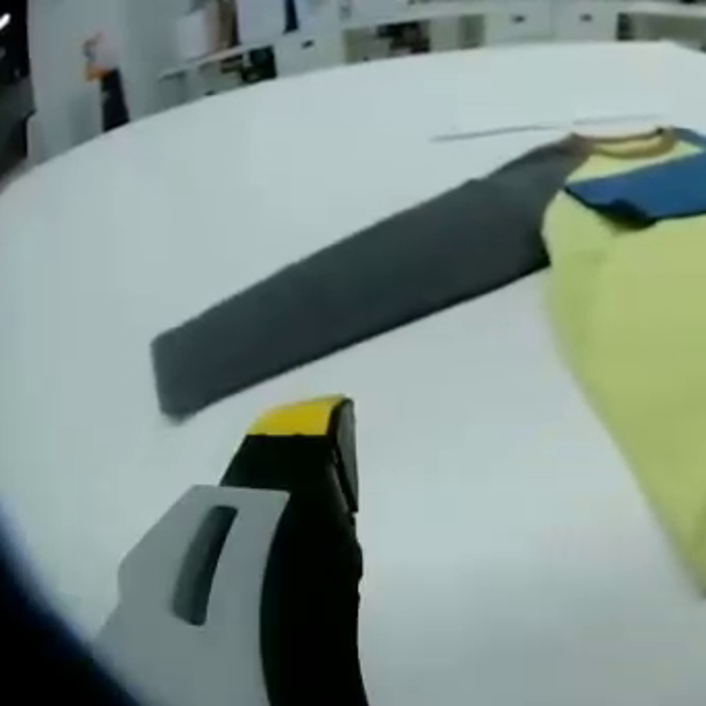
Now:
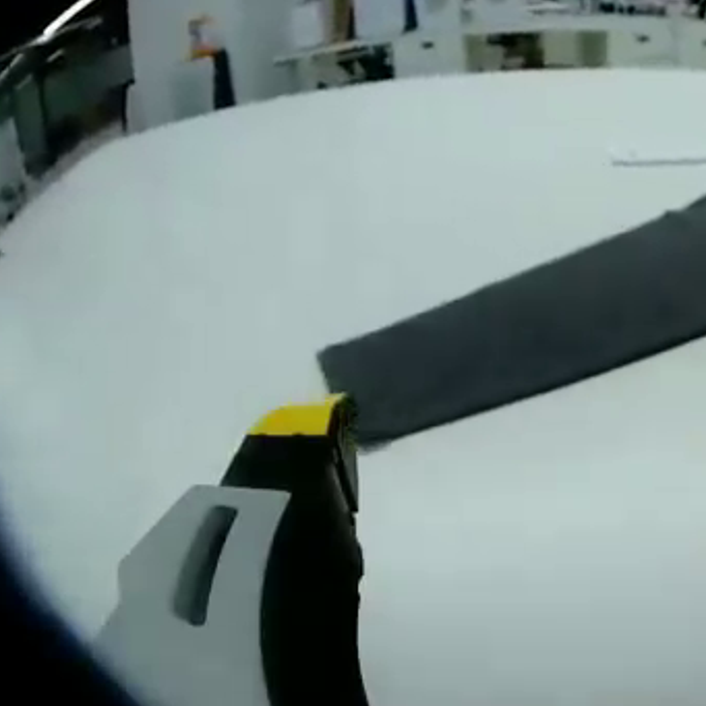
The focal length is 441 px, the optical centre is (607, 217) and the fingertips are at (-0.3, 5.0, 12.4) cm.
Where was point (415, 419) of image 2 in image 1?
[211, 393]
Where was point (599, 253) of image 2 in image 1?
[389, 226]
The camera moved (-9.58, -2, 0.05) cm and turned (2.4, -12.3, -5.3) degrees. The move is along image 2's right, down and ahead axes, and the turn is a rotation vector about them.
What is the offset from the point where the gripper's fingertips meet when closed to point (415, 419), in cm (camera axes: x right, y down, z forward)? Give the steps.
Same point in image 1: (211, 393)
Lens distortion: too large to triangulate
Estimated depth ≈ 20.5 cm
Right of the camera ≈ -10.5 cm
Down from the camera ≈ 11.0 cm
Offset = (right, down, depth) - fingertips = (-10.5, 11.0, 20.5) - (-0.3, 5.0, 12.4) = (-10.2, 6.0, 8.1) cm
Between the fingers? no
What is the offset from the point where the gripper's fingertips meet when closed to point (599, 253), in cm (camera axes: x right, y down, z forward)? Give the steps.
Same point in image 1: (389, 226)
Lens distortion: too large to triangulate
Estimated depth ≈ 35.0 cm
Right of the camera = (x - centre x) · depth / focal length = (599 - 607) · 35.0 / 441 = -0.6 cm
Down from the camera = (y - centre y) · depth / focal length = (253 - 217) · 35.0 / 441 = 2.9 cm
Offset = (right, down, depth) - fingertips = (-0.6, 2.9, 35.0) - (-0.3, 5.0, 12.4) = (-0.3, -2.1, 22.6) cm
Between the fingers? no
